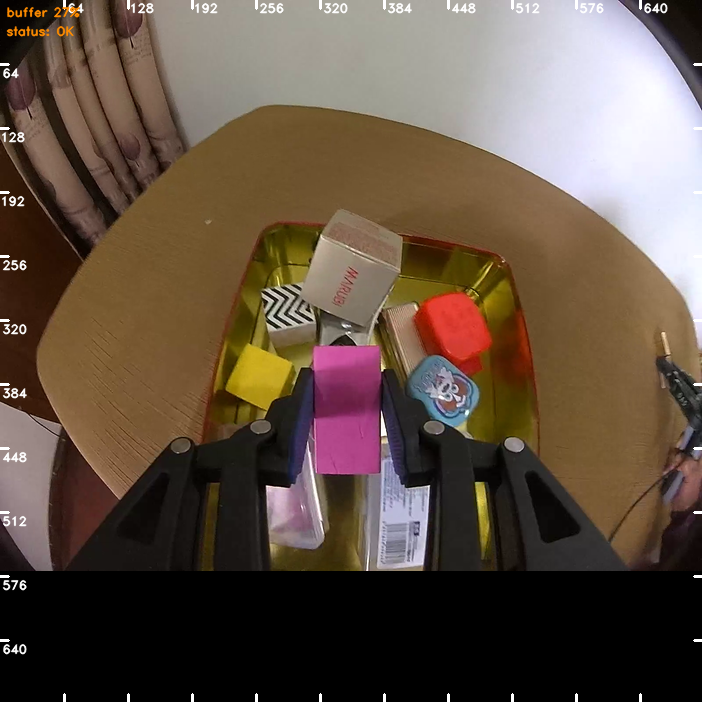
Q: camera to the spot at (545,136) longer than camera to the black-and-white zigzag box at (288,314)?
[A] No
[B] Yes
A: B
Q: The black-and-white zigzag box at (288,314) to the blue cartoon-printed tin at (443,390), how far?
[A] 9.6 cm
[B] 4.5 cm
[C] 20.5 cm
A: A
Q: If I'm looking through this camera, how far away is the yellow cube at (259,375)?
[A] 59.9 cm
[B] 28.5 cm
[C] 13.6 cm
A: C
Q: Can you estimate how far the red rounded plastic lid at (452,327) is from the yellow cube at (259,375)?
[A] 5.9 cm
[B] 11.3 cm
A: B
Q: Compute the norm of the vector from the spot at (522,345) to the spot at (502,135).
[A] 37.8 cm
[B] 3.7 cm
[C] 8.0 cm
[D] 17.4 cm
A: A
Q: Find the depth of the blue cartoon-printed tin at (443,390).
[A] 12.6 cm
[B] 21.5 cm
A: A
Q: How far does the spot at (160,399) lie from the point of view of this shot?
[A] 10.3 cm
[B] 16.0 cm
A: B
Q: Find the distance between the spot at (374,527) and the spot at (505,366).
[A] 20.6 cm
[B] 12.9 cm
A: B
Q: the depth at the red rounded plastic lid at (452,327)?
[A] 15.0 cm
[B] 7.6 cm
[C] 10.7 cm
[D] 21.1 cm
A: A
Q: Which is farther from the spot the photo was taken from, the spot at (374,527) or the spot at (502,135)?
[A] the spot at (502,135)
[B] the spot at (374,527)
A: A
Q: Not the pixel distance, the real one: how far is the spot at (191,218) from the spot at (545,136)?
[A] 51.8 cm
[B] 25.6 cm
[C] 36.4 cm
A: A
